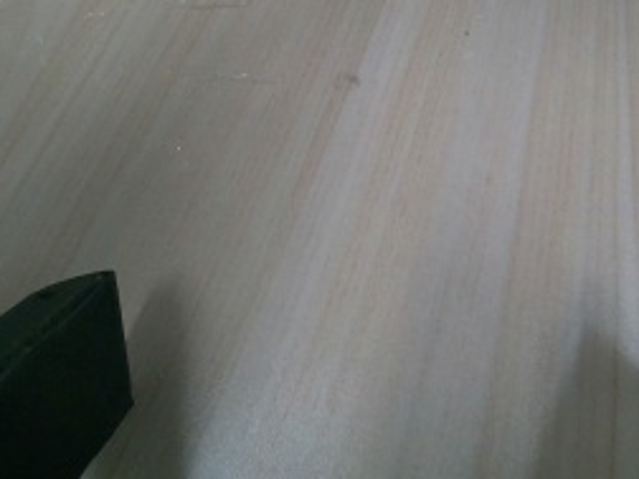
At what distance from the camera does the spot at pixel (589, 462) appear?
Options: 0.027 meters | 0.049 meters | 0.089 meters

0.089 meters

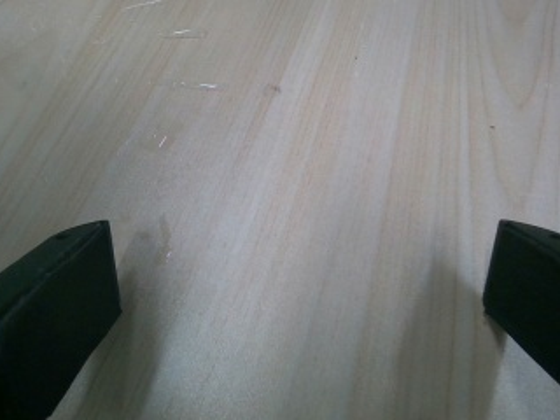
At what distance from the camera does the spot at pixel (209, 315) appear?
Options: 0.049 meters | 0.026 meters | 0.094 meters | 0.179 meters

0.094 meters

